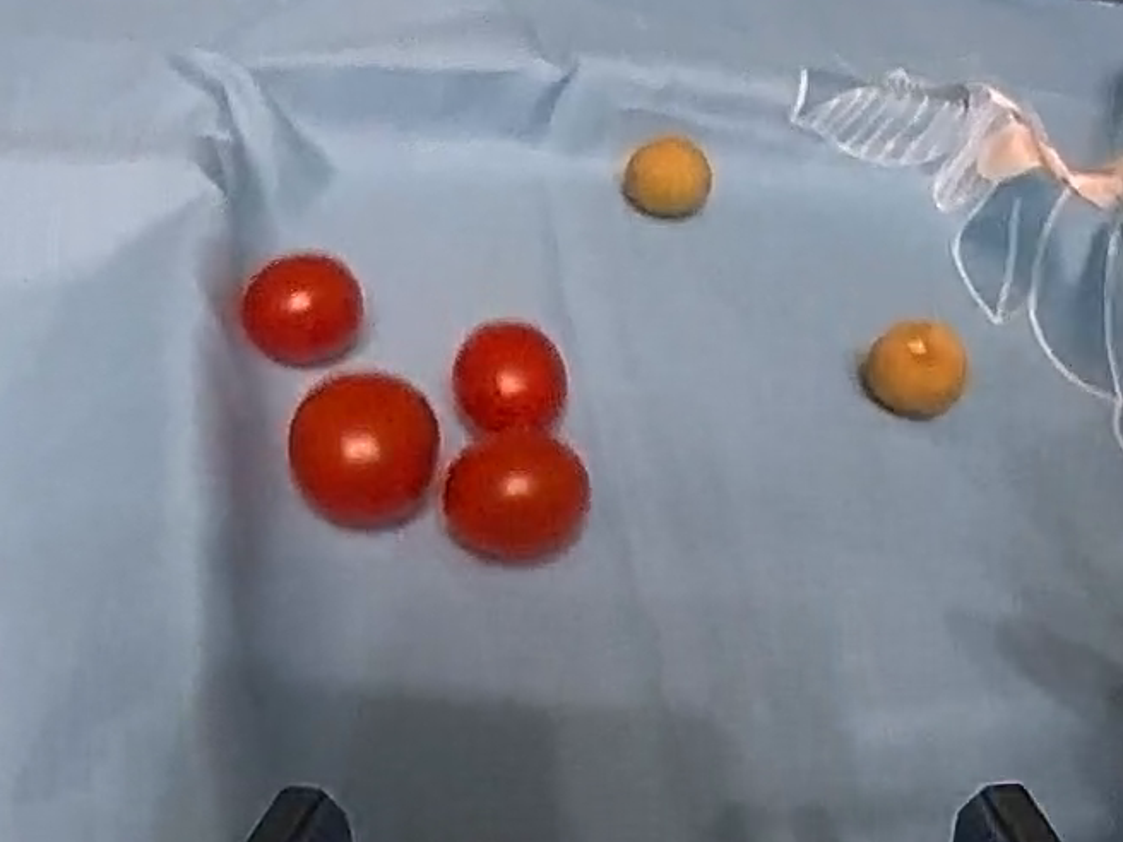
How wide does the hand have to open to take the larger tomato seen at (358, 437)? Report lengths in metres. 0.030 metres
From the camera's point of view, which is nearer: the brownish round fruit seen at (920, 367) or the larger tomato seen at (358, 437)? the larger tomato
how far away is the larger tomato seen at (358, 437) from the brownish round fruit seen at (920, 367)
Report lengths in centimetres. 14.7 centimetres
